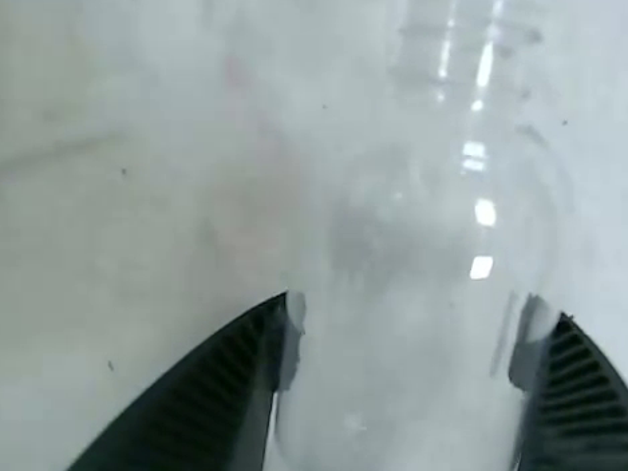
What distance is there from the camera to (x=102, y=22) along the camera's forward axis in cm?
13.0

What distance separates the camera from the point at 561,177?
13.7 cm

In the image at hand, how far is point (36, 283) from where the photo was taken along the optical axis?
5.55 inches

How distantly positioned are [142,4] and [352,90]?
4.7cm

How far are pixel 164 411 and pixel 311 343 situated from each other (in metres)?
0.041

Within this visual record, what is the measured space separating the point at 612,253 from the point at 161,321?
0.356 ft

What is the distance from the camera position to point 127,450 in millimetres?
93

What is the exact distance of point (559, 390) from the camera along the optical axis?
4.12 inches

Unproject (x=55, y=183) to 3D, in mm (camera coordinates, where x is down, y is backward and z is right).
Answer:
(-11, -137, -56)

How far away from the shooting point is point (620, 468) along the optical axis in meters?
0.086

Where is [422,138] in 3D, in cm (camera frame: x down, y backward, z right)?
(-2.1, -12.9, 2.3)

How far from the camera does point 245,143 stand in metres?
0.136

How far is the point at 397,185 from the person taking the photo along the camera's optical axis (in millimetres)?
128

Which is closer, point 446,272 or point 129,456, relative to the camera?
point 129,456

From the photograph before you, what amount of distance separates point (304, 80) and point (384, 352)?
6.3 centimetres

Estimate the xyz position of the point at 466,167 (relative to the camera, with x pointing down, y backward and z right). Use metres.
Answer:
(-0.015, -0.128, 0.033)

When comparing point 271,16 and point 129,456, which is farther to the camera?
point 271,16

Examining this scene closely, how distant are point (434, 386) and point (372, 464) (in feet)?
0.080

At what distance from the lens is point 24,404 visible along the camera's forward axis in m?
0.146

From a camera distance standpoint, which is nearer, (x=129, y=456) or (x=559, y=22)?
(x=129, y=456)

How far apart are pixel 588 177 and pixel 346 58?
0.205ft
